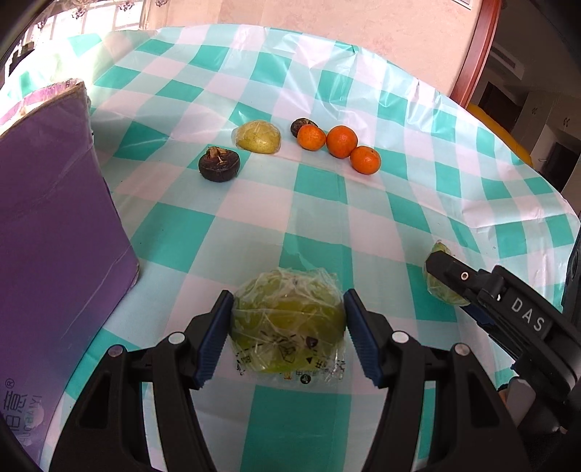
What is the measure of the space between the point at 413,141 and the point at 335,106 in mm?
147

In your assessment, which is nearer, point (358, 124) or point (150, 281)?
point (150, 281)

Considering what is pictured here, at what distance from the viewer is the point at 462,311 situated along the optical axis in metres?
0.161

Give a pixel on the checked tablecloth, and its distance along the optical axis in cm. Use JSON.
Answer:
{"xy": [327, 189], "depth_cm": 22.9}

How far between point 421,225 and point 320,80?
0.273 metres

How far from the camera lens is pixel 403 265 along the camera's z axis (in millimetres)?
183

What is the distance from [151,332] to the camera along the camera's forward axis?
0.103 metres

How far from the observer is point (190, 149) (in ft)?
0.753

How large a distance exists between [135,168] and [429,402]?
33.7cm

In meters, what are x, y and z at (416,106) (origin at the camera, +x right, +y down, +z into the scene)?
(0.227, -0.238, 0.302)

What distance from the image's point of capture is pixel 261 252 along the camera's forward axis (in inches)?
6.23

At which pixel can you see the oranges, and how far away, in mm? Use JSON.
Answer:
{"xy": [300, 125], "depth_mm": 288}

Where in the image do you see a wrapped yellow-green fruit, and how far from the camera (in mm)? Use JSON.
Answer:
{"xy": [259, 137], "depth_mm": 241}

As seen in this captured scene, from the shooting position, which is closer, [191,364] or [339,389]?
[191,364]

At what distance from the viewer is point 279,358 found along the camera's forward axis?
80mm

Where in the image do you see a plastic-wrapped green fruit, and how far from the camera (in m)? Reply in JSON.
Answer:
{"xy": [287, 327], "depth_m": 0.084}

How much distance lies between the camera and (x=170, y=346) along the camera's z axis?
0.064 meters

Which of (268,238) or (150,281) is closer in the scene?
(150,281)

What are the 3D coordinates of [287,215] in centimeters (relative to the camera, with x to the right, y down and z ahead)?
(-0.3, -2.0, 18.9)

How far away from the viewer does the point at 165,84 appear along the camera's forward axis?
225 mm

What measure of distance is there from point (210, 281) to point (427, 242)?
0.218 metres

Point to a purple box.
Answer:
(55, 232)
